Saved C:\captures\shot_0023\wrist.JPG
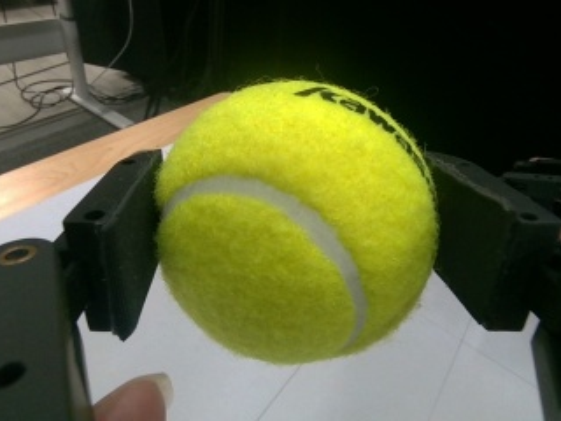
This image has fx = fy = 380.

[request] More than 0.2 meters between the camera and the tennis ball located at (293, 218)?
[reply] no
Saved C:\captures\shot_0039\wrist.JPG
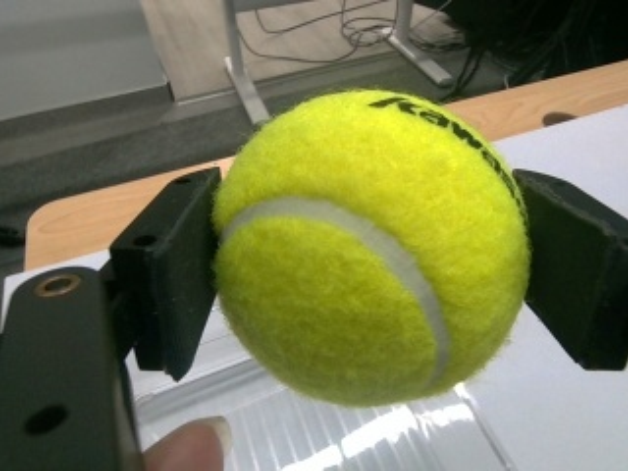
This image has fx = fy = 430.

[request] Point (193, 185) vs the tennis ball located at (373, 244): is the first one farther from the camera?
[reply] yes
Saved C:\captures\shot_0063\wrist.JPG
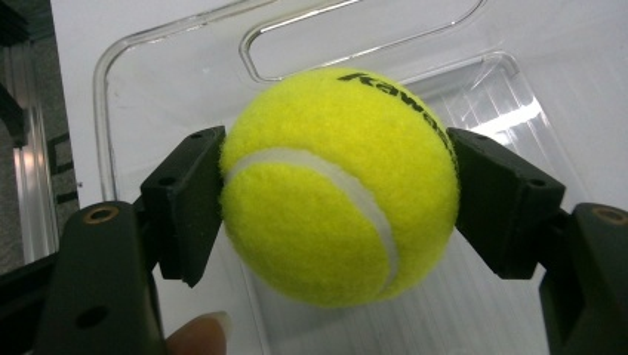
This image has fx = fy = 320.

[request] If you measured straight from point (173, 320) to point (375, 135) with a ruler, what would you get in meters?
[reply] 0.1 meters
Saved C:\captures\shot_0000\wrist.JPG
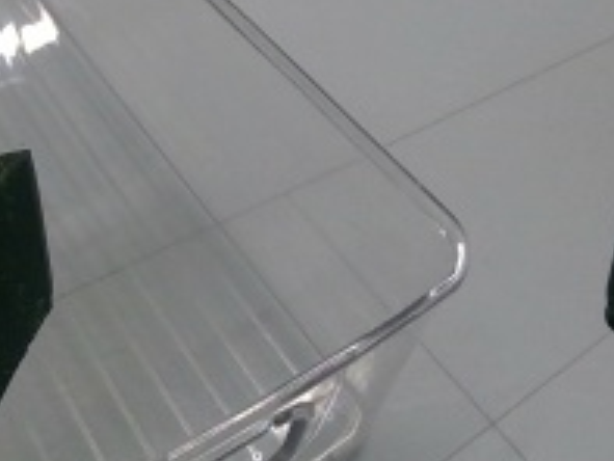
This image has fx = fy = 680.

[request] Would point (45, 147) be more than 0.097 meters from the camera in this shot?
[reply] yes
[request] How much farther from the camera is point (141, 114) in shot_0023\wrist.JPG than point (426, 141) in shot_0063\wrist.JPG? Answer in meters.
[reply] 1.8 meters
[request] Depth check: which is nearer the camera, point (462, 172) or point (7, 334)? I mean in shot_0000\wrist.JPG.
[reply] point (7, 334)
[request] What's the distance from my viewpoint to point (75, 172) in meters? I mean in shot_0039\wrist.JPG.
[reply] 1.5 meters
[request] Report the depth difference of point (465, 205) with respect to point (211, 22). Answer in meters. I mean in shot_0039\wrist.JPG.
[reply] -2.1 meters
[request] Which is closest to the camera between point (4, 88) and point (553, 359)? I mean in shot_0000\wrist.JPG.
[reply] point (553, 359)
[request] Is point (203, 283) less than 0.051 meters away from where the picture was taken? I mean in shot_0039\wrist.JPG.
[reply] no
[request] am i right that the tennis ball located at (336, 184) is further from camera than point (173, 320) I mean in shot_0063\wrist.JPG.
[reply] no
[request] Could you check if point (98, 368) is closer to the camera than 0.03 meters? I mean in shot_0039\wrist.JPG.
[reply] no
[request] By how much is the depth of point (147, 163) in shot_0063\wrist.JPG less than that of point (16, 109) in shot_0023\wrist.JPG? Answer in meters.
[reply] 1.7 meters
